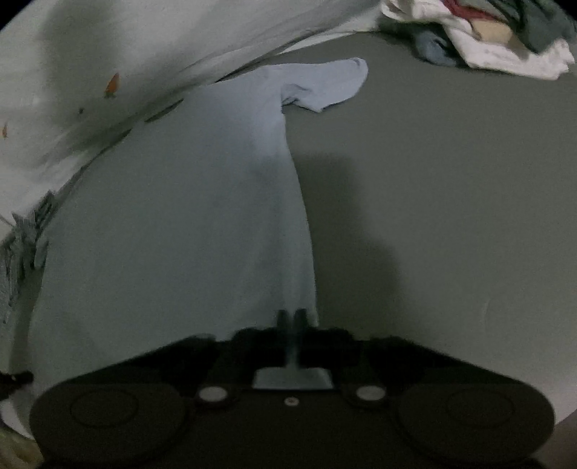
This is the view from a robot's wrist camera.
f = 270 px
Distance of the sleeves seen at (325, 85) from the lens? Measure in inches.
12.2 inches.
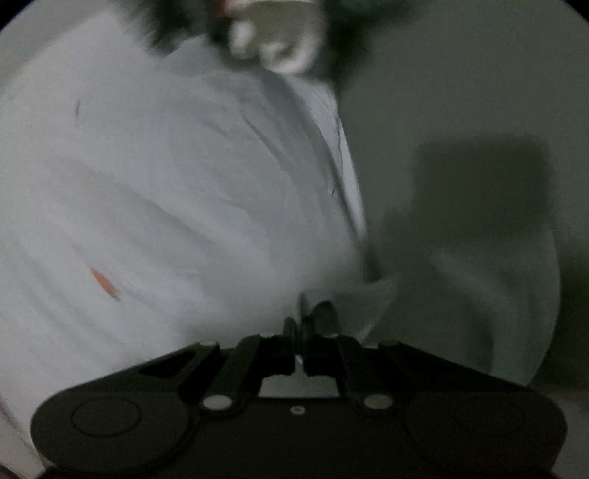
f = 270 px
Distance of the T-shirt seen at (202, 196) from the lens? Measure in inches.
15.2 inches.
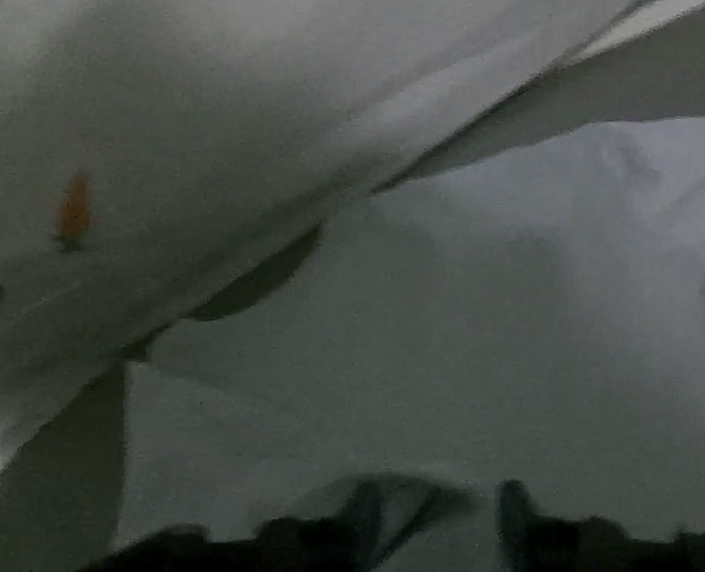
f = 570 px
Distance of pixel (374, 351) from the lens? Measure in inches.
11.9 inches.
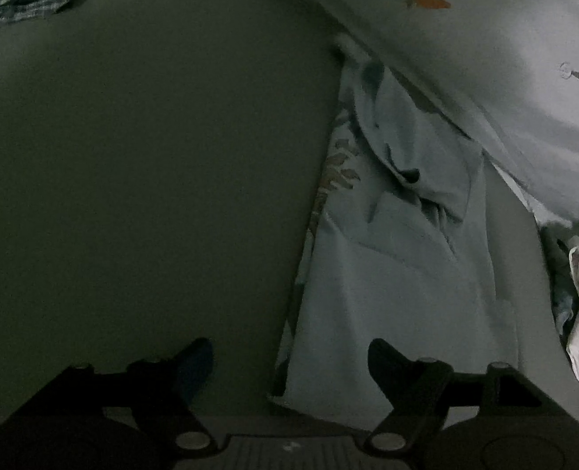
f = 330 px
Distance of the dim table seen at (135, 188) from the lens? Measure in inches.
7.0 inches.
